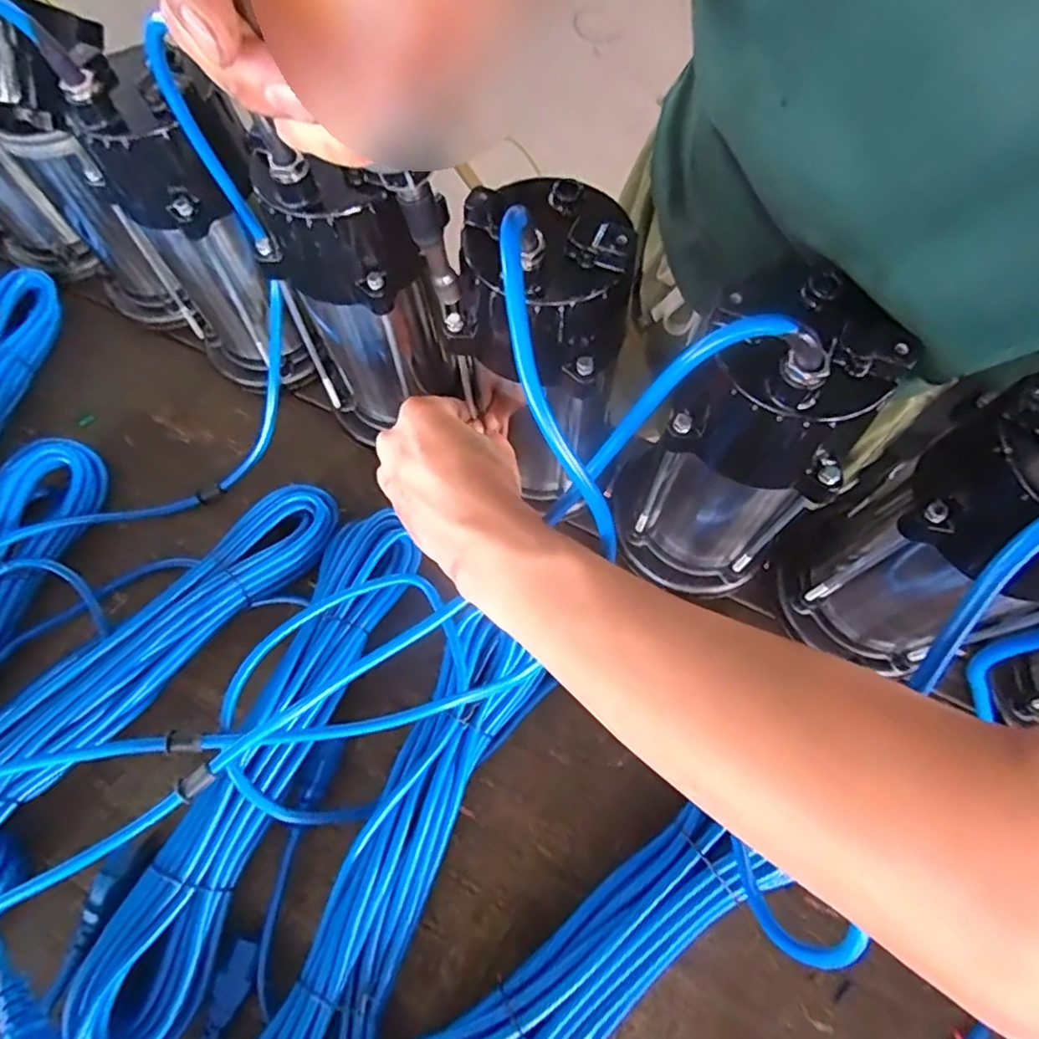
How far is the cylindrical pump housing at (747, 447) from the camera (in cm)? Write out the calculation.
Opposite edges: (849, 278), (662, 585)
Real size ≈ 20.7 cm
Size in the image = √((849 − 662)² + (585 − 278)²) = 359 px
Focal length ≈ 620 px
Depth = focal length × real size ÷ size in the image = 620 × 20.7 ÷ 359 = 35.7 cm
